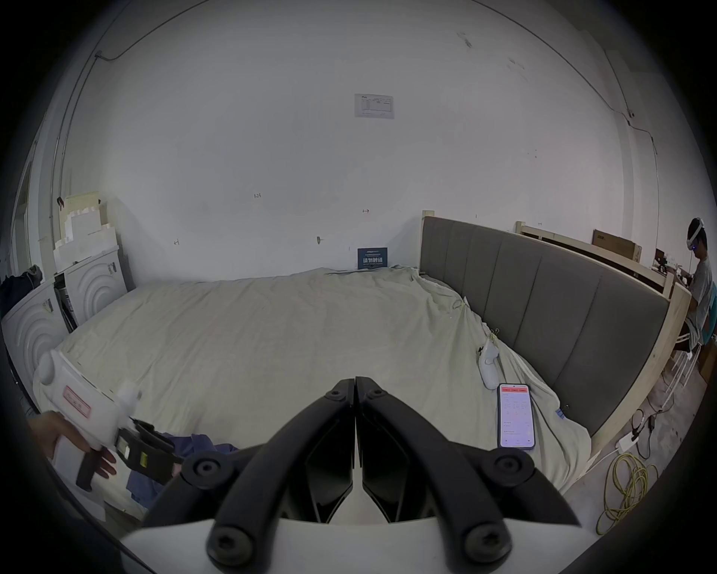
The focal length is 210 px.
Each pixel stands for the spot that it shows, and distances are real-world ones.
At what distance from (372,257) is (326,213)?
0.366 meters

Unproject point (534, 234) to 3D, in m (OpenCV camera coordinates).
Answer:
(1.230, -0.373, 1.128)

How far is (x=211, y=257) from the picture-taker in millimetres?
1108

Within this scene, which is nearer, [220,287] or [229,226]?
[220,287]

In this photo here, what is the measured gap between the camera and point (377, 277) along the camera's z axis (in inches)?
41.14

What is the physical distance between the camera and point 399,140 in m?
0.997

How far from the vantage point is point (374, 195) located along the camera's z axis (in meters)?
1.107

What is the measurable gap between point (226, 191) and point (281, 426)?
121.2 centimetres

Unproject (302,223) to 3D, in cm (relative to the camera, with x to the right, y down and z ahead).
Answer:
(-31.5, -35.7, 111.8)

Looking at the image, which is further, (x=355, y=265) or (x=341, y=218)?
(x=355, y=265)

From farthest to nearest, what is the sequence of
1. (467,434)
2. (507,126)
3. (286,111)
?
1. (507,126)
2. (286,111)
3. (467,434)

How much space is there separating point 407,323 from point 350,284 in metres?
0.406

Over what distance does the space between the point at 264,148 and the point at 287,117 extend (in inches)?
8.63

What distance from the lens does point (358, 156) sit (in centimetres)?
101.6

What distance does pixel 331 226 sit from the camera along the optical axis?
114.6cm

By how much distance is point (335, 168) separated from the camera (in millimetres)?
1027

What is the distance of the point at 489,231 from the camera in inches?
22.26

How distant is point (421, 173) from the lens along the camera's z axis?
1.081 meters

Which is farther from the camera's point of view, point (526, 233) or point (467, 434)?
point (526, 233)

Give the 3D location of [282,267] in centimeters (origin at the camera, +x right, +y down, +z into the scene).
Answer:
(-44.7, -11.7, 119.4)

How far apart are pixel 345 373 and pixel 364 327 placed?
18.8cm

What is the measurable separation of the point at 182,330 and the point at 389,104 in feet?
4.833

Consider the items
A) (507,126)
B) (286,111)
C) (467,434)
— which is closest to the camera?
(467,434)
